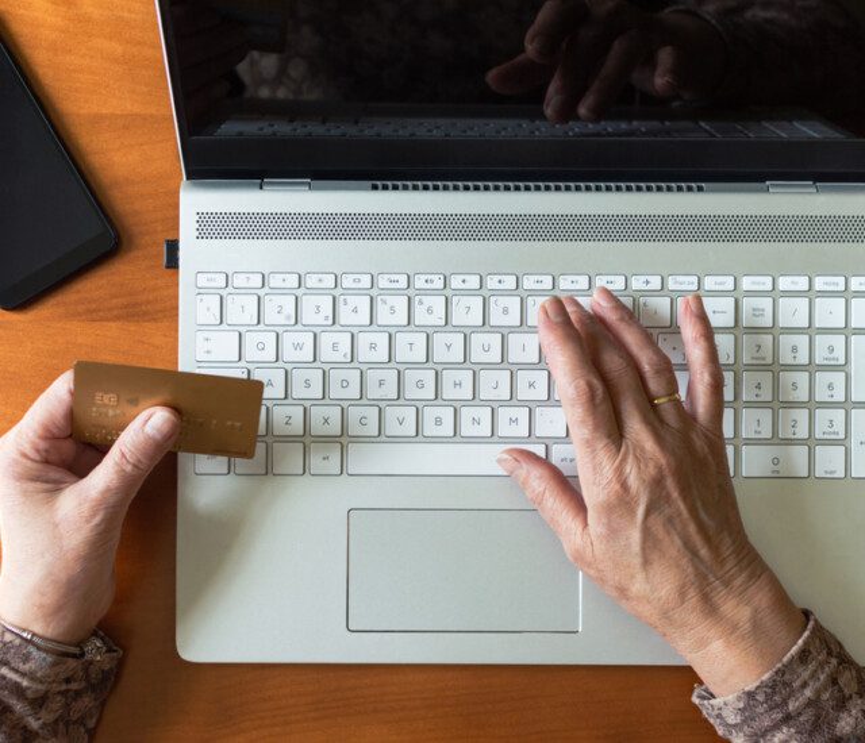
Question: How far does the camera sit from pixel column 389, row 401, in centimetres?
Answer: 59 centimetres.

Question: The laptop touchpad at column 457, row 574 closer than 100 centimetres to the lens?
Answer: Yep.

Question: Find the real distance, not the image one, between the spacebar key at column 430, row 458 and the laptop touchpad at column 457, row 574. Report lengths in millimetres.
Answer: 58 millimetres.

